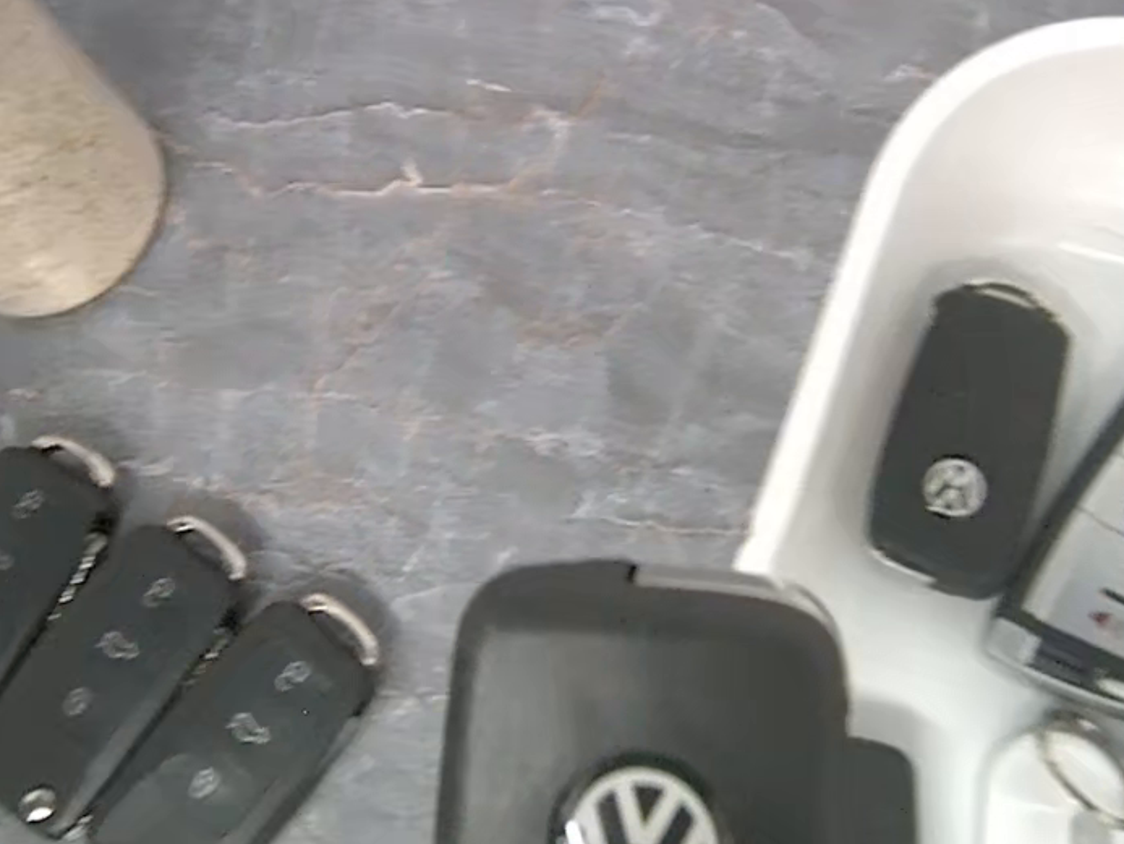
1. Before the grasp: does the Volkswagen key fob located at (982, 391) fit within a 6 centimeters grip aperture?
Yes.
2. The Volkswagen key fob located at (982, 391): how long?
7 centimeters.
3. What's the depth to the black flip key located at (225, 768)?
23 centimeters.
